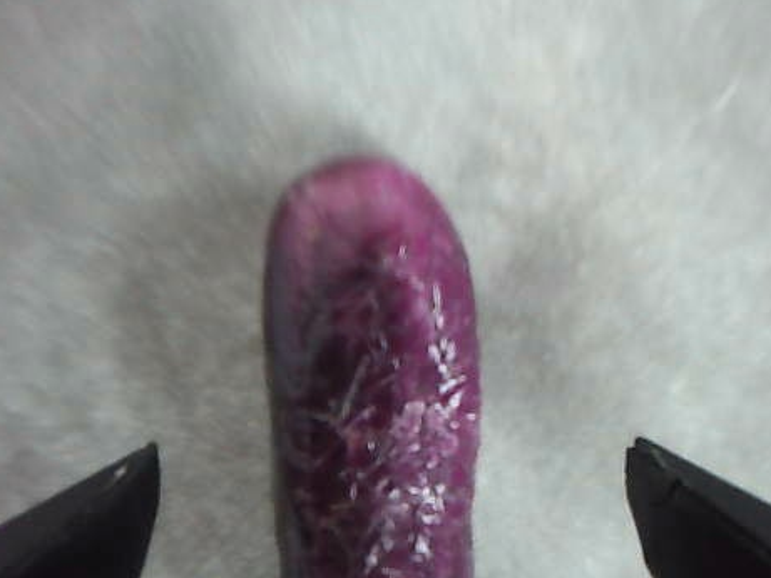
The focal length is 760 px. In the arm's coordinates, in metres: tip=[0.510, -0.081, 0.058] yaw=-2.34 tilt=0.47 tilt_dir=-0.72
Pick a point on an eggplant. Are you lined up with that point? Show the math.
Eggplant: pixel (373, 446)
Going straight down, the gripper lands at: (394, 463)
Error right in the image ~ -0.004 m
Error up in the image ~ 0.003 m
Image right, in the arm's axes = (cos(yaw), sin(yaw)) = (cos(-2.34), sin(-2.34)) = (-0.696, -0.718)
Image up, in the arm's axes = (-sin(yaw), cos(yaw)) = (0.718, -0.696)
Move = error right * image right + error up * image up = -0.004 * (-0.696, -0.718) + 0.003 * (0.718, -0.696) = (0.005, 0.001) m
New position = tip + move = (0.510, -0.081) + (0.005, 0.001) = (0.515, -0.080) m
Distance to move = sqrt(0.005**2 + 0.001**2) = 0.005 m
Lined up (within 0.02 m)? 0.005 < 0.02, so yes
